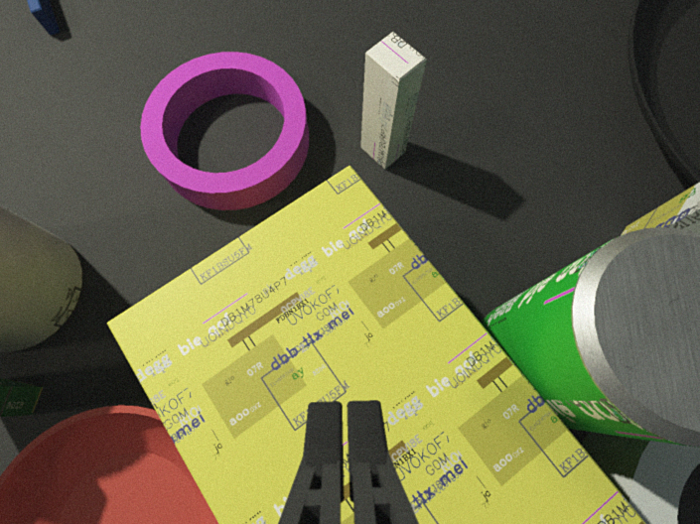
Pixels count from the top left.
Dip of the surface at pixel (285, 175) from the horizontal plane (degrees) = 90
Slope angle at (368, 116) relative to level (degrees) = 90
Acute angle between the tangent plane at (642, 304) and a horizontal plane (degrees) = 0
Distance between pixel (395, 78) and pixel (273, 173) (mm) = 89
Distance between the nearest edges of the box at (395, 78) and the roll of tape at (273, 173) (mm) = 35
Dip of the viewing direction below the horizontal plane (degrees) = 72
